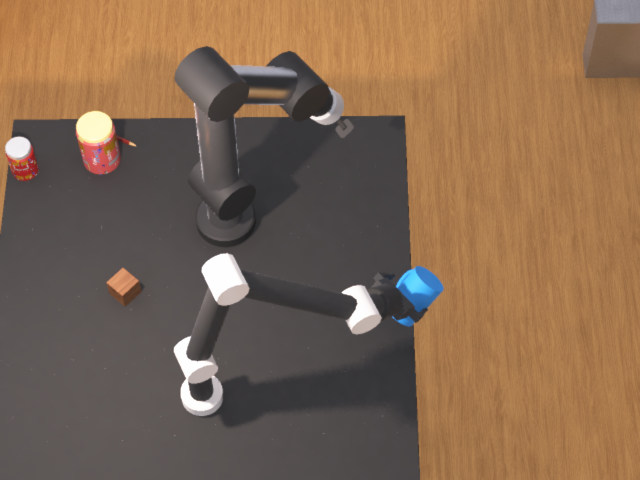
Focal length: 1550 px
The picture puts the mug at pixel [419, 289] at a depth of 3.3 meters.
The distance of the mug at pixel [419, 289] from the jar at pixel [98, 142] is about 0.8 meters.
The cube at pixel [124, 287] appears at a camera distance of 3.4 meters.
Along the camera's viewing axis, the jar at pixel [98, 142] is 3.5 meters out.
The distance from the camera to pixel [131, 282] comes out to 3.4 meters.
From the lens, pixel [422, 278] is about 3.3 meters away.
